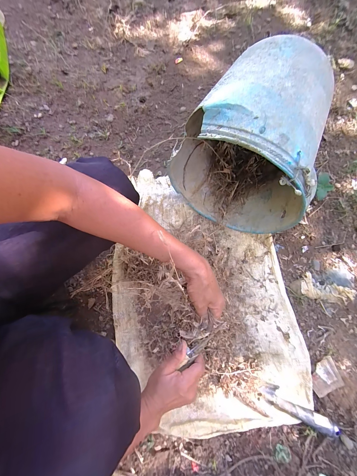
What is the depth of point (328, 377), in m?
0.469
